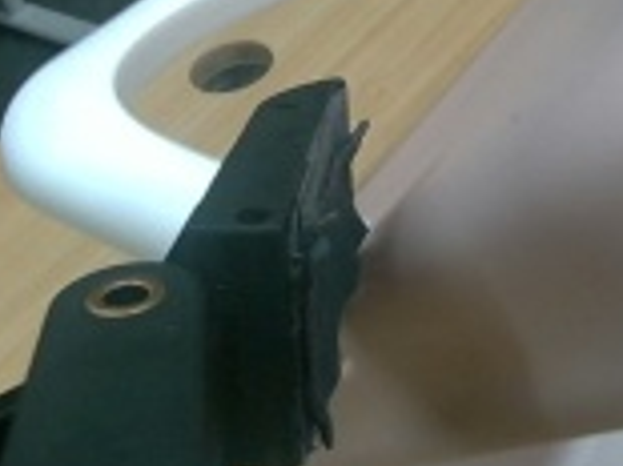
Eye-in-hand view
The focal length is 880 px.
[request] Please report the distance between the lens and point x=263, y=239. Roughly is fine.
[reply] 78 mm, roughly.
[request] Please report the distance between the lens and point x=371, y=14. Roughly is fine.
[reply] 532 mm, roughly.
[request] Please report the distance between the lens and point x=327, y=14. Roughly is fine.
[reply] 542 mm, roughly.
[request] Please report the distance between the lens and point x=584, y=202. Roughly is fine.
[reply] 69 mm, roughly.
[request] Please report the distance between the lens and point x=54, y=251. Roughly is fine.
[reply] 453 mm, roughly.
[request] Please report the distance between the lens and point x=424, y=2. Roughly is fine.
[reply] 529 mm, roughly.
[request] How far does the camera sit from point x=592, y=291? Roughly is fine.
[reply] I'd estimate 72 mm.
[request] Please estimate how far point x=371, y=14 lies from point x=54, y=251. Roughly is fine.
[reply] Approximately 229 mm.
